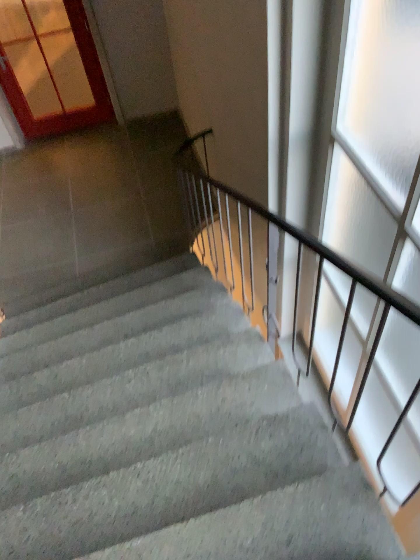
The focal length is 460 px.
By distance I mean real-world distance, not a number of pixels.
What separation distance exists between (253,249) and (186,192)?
66 centimetres

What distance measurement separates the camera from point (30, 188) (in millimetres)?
4926

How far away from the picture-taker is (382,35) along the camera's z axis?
1.77 m

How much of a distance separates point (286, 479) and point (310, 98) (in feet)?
5.26

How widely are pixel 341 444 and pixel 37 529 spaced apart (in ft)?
3.82

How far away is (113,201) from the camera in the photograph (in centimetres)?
468

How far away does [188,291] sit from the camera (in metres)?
3.07

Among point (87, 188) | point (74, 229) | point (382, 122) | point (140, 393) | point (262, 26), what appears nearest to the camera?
point (382, 122)

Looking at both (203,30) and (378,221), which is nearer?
(378,221)

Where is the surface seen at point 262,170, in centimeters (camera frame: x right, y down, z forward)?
(31, -60, 268)

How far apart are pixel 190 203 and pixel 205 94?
88cm

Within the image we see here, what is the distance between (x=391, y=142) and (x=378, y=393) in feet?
3.72

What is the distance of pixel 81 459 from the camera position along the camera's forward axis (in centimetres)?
199

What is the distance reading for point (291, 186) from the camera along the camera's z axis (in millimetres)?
2436

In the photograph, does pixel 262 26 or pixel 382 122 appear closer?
pixel 382 122

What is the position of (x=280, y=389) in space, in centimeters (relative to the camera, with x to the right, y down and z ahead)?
(32, 52, 209)

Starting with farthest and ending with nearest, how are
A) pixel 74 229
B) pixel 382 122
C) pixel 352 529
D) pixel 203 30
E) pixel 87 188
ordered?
pixel 87 188 → pixel 74 229 → pixel 203 30 → pixel 382 122 → pixel 352 529

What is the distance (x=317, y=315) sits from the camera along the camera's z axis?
219 centimetres

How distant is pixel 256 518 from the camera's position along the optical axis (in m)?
1.52

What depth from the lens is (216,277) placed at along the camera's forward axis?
3.18 m

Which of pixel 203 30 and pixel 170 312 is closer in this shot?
pixel 170 312

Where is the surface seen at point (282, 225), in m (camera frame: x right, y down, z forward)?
(0.37, -0.25, 2.33)

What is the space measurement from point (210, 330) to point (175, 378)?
43 centimetres
